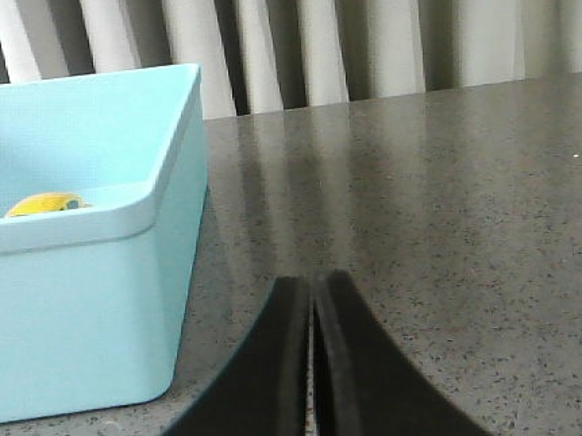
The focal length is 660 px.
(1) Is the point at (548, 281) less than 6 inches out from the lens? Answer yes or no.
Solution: No.
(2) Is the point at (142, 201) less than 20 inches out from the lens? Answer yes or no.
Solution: Yes.
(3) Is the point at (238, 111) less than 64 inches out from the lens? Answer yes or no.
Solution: Yes.
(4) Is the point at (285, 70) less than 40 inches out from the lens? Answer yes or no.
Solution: Yes.
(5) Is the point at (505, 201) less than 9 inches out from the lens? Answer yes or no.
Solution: No.
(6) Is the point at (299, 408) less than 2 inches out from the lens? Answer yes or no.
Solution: No.
